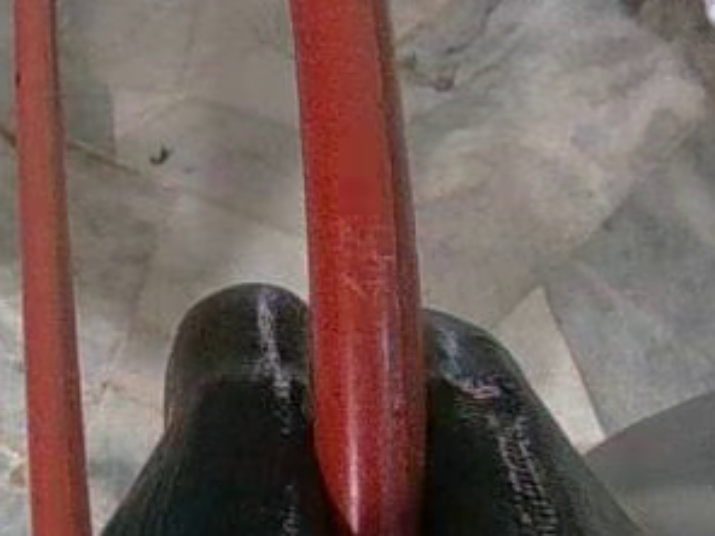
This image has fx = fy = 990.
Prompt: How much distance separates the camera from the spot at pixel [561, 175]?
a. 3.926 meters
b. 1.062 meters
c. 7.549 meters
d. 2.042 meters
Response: b.

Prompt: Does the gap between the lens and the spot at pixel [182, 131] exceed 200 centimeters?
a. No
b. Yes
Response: a.

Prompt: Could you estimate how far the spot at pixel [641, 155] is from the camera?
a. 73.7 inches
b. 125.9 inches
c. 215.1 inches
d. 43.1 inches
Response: d.

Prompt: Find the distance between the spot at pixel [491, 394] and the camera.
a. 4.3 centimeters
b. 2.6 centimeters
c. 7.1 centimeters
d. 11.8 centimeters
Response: c.

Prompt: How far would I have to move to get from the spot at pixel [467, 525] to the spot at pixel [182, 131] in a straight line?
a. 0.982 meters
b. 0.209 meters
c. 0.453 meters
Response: a.

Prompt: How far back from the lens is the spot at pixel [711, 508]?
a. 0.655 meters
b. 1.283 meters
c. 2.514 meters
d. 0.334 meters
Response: d.

